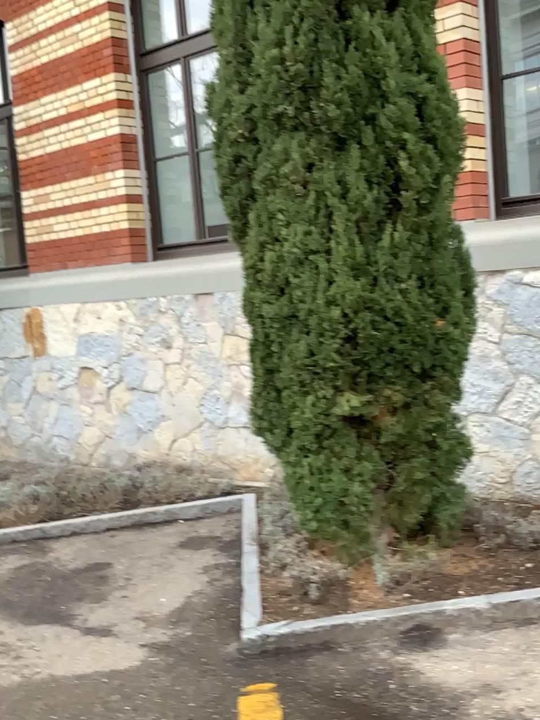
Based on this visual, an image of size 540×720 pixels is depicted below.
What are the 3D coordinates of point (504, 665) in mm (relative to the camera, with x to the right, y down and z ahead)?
(842, 1094, 3259)

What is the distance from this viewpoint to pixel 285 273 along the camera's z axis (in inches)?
150

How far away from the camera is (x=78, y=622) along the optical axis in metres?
4.20

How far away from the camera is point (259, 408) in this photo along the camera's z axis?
4.15 m

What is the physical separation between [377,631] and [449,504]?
0.76 meters

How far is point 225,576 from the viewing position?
458cm

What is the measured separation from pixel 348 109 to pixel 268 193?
1.60ft

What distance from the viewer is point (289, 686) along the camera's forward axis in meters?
3.30

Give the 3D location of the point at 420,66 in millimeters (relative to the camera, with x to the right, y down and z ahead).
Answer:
(635, -1242, 3723)

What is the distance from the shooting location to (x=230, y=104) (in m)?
3.84

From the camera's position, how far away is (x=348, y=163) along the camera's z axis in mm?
3657

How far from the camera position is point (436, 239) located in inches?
151

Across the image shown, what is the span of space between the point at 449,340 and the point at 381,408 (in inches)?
17.0

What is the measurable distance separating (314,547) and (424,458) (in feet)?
2.12

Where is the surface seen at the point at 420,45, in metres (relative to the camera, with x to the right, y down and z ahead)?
(0.64, -1.33, 3.73)

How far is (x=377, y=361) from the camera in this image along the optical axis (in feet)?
12.5
